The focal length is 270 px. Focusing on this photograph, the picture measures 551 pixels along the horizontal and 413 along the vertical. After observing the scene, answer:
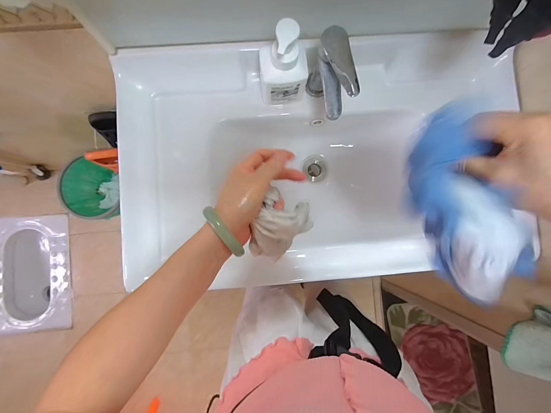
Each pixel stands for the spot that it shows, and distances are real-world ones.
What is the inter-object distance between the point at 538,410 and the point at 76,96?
2.515m

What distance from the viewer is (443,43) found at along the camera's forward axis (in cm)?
50.6

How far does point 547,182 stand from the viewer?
0.212m

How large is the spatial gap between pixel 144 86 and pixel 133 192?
20.9cm

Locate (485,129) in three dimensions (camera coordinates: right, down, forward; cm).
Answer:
(18.7, -6.9, 23.7)

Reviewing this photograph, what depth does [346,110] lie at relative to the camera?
617mm

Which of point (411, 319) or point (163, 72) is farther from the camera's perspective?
point (411, 319)

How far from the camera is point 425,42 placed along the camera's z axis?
0.520 metres

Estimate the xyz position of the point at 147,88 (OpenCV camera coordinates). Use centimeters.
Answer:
(-25.2, -23.2, 52.6)

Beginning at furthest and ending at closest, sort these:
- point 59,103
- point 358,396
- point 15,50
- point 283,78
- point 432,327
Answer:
point 432,327
point 59,103
point 15,50
point 283,78
point 358,396

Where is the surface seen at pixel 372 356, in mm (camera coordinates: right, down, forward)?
(140, 217, 386)

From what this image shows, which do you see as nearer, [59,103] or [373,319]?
[59,103]

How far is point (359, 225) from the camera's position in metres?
0.608

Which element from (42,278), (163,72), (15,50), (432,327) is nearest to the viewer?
(163,72)

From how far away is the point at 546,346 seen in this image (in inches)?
18.56

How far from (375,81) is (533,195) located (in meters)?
0.447

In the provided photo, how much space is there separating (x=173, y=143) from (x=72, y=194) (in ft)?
2.552

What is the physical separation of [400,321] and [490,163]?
49.32 inches

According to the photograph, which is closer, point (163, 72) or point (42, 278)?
point (163, 72)

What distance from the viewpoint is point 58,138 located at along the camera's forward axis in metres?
1.135

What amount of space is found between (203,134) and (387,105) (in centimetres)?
41.0

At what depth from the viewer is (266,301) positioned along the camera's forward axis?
0.592 m

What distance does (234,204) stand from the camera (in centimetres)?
28.6
